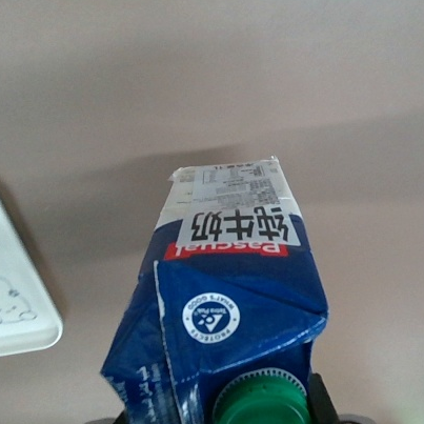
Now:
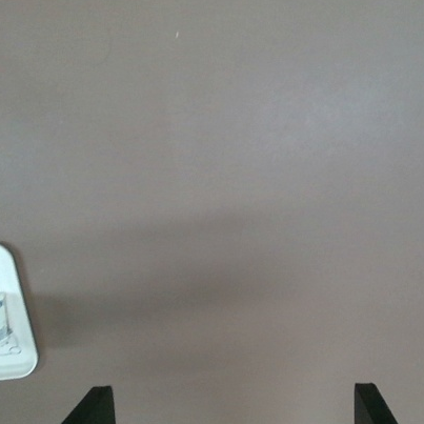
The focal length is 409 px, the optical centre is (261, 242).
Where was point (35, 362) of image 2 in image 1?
[60, 329]
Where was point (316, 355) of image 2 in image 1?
out of view
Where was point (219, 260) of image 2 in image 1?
[316, 180]
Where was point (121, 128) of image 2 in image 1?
out of view
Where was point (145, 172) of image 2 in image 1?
[198, 38]
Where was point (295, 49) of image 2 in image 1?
out of view
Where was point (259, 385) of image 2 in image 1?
[355, 332]
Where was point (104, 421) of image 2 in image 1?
on the gripper
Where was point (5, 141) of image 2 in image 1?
out of view
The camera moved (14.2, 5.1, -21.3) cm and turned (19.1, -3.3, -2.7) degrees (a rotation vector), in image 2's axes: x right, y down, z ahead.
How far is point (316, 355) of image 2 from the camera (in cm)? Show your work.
Same point in image 1: out of view, so can't triangulate
Estimated depth ≈ 64.4 cm
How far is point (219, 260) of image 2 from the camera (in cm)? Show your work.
Same point in image 1: (316, 180)
Lens distortion: small
Corrected for the turn = (316, 180) rotated by (-19.1, 3.3, 2.7) degrees = (340, 321)
Shift in x = 340 − 219 = 121 px
Pixels from centre = 340 − 261 = 79 px
Depth = (focal length × move right − pixels from centre × move ahead) / shift = (409 × 14.2 − 79 × (-21.3)) / 121 = (5807.8 − (-1682.7)) / 121 = 7490.5 / 121 = 61.9 cm
